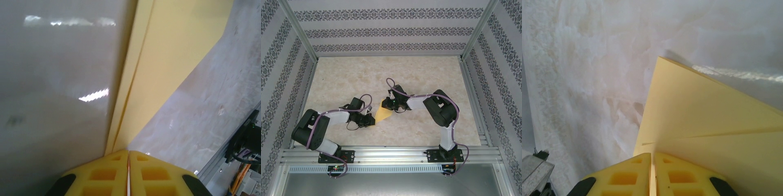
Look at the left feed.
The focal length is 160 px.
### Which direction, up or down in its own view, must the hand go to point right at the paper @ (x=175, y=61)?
up

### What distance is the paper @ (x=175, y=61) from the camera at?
9.7cm

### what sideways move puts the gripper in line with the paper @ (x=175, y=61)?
right 2.8cm

